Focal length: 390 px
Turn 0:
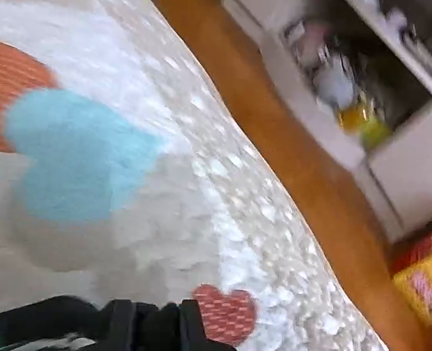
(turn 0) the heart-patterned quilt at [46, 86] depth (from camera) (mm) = 223
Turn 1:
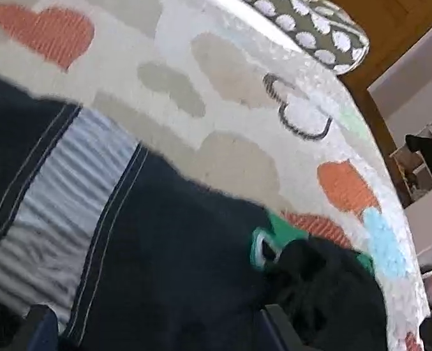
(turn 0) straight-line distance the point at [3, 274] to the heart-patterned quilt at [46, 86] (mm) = 121
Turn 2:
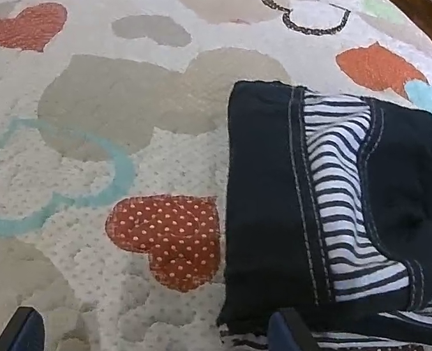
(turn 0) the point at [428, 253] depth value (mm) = 1110
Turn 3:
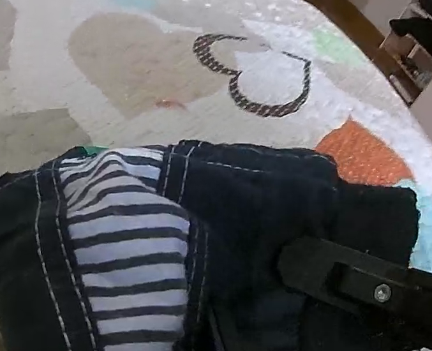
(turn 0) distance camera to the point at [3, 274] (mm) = 160
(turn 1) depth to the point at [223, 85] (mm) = 405
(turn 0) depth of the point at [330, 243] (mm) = 1150
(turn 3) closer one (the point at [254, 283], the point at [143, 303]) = point at [143, 303]
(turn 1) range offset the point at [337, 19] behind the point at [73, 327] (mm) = 572
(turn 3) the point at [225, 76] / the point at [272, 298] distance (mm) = 225
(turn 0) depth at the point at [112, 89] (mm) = 249
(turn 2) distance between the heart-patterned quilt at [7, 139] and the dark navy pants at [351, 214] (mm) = 200
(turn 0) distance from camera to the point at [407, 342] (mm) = 1105
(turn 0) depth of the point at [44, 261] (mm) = 174
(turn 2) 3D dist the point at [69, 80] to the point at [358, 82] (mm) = 253
